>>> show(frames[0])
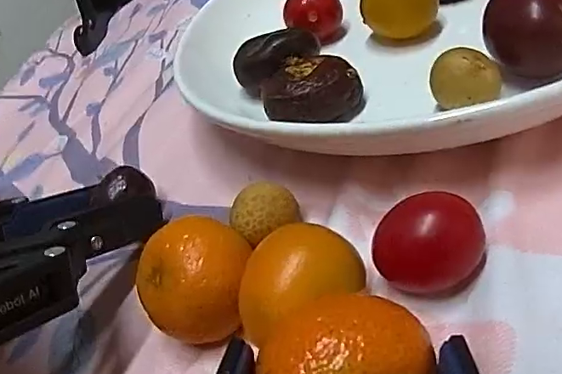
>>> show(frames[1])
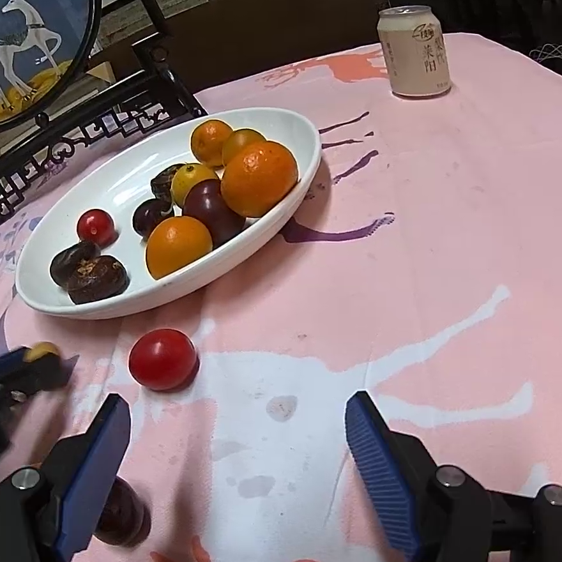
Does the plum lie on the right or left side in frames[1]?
Left.
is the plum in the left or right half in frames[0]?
Right.
